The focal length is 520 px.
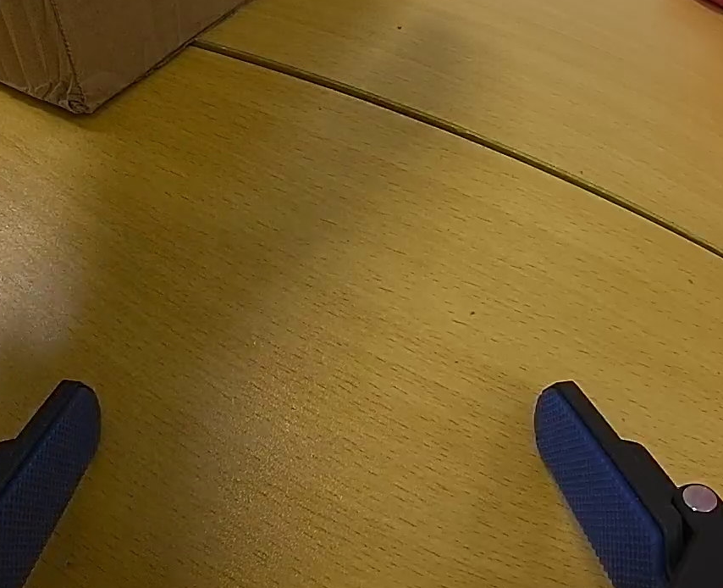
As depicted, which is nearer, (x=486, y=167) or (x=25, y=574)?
(x=25, y=574)

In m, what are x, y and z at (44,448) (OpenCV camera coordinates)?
(-0.057, 0.030, 0.080)

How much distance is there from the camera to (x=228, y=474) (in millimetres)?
108

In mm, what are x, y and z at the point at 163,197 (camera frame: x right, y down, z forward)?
(-58, -28, 144)

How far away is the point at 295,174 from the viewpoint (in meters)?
0.151

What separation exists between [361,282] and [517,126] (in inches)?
3.32

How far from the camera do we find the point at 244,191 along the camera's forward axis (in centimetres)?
14.7

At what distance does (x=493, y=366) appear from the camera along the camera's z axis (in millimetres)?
125

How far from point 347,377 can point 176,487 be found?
0.154ft

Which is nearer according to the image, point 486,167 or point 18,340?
point 18,340

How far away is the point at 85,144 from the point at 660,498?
0.185 metres

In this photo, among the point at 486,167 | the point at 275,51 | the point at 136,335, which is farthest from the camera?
the point at 275,51

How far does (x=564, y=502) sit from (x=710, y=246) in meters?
0.103

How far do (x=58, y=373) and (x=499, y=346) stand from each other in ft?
0.363

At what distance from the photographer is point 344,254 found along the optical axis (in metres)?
0.138

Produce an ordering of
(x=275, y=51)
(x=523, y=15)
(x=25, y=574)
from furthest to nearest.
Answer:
(x=523, y=15) → (x=275, y=51) → (x=25, y=574)

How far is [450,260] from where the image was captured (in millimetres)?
139

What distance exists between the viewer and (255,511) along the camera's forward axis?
0.342ft

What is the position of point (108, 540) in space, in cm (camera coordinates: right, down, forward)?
(-5.4, 5.7, 9.7)

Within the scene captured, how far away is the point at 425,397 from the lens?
4.72 inches

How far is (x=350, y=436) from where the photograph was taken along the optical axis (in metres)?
0.114

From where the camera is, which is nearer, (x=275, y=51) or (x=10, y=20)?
(x=10, y=20)

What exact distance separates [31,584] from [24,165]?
13.3 cm
